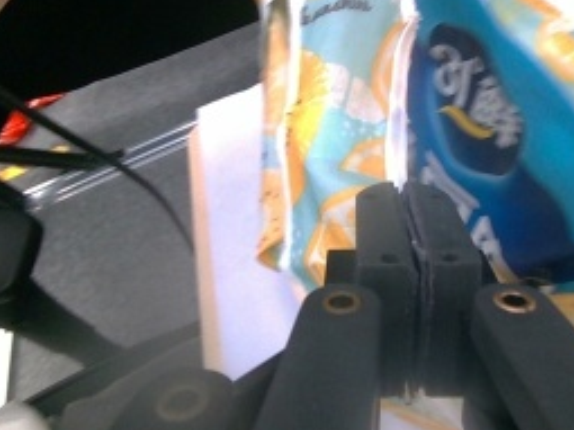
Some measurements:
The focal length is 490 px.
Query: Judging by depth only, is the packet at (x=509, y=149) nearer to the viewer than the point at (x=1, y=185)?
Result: Yes
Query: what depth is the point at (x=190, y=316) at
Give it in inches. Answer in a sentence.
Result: The distance from the camera to the point at (x=190, y=316) is 48.1 inches.
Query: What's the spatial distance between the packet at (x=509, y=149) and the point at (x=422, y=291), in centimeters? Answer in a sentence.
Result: In the real scene, the packet at (x=509, y=149) and the point at (x=422, y=291) are separated by 10.8 centimeters, point to point.
